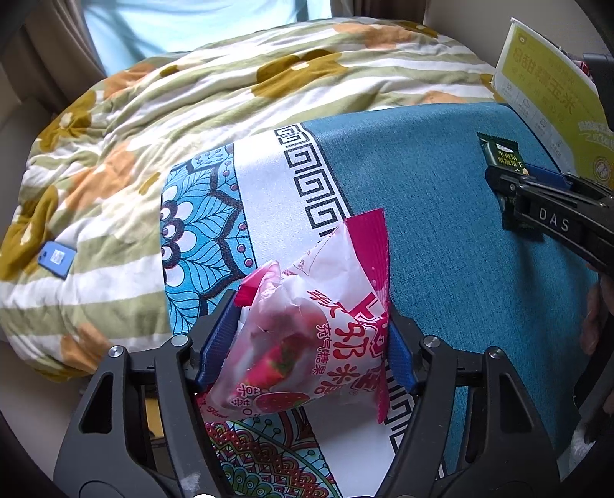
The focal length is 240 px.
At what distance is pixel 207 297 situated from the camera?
0.417 feet

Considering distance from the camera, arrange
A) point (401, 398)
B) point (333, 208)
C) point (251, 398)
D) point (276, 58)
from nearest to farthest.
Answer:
1. point (251, 398)
2. point (401, 398)
3. point (333, 208)
4. point (276, 58)

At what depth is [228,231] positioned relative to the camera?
0.473 feet

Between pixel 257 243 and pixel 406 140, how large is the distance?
137mm

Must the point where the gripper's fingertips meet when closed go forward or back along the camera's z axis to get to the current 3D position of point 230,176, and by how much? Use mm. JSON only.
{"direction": "forward", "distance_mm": 30}

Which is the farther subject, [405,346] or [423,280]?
[423,280]

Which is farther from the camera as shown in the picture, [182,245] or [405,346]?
[182,245]

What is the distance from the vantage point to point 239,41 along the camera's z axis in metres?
0.628

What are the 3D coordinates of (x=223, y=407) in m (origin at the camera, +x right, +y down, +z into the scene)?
(-0.030, 0.063, 0.065)

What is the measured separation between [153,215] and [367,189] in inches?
15.44

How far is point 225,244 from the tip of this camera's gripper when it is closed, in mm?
59

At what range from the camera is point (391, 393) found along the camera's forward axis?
0.098 m

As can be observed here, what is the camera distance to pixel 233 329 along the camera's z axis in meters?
0.089

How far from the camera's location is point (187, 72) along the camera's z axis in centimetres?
53.4

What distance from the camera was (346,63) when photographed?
1.675ft

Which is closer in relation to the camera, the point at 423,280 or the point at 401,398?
the point at 401,398

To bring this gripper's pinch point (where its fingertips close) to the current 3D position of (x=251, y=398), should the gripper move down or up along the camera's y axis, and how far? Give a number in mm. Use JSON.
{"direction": "down", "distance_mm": 23}

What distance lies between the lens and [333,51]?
545 millimetres

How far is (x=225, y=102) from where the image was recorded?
0.493 metres

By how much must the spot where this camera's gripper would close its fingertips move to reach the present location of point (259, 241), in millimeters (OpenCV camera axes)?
(-28, -31, 9)

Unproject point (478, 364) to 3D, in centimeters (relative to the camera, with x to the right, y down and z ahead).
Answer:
(6.0, 4.6, 5.7)

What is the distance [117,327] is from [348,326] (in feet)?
1.450

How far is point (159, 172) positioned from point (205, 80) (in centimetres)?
31.7

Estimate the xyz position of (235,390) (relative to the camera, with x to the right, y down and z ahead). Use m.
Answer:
(-0.025, 0.054, 0.066)

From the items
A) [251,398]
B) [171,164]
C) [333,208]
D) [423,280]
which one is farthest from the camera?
[171,164]

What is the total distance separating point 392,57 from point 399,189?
665 millimetres
